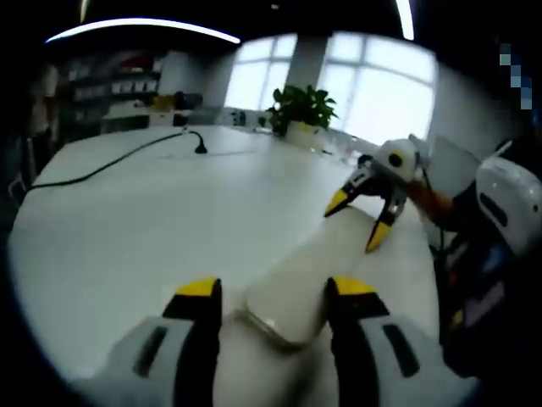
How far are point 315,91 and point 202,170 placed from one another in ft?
2.665

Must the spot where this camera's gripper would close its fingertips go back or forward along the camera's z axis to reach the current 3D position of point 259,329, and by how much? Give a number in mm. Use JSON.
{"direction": "back", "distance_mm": 20}

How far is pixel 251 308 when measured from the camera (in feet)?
0.318

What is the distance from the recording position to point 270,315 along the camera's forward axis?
0.094 meters

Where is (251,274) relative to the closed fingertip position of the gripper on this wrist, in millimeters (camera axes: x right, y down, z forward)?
(-20, 16, 28)

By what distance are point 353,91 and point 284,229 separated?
8.640 ft

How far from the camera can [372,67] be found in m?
1.690

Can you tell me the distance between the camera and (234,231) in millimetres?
201

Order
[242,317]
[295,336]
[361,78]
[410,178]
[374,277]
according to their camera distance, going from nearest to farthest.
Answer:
[295,336] → [242,317] → [374,277] → [410,178] → [361,78]

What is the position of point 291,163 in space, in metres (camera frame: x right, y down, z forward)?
(0.050, -0.123, 0.555)

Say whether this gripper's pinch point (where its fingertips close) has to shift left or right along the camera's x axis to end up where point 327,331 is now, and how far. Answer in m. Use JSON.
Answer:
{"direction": "right", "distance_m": 0.044}

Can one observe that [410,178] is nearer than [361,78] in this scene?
Yes

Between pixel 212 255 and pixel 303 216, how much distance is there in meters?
0.154

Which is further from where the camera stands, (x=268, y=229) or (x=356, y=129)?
(x=356, y=129)

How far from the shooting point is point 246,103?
10.620 ft

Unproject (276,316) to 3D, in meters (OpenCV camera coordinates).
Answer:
(0.000, 0.072, 0.094)

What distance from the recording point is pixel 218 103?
3.714 metres

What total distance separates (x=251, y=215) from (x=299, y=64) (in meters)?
3.139

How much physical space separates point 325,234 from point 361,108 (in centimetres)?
252.8

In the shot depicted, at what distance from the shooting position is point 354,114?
210.2cm

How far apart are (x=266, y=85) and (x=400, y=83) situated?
2.374m

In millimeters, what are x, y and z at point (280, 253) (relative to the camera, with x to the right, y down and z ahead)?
(5, 56, 185)

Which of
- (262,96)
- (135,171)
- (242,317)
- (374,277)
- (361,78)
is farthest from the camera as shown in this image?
(262,96)

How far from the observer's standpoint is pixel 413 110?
1564mm

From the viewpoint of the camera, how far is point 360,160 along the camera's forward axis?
28.74 inches

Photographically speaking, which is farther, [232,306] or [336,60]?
[336,60]

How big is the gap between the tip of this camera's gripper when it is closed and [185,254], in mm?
88
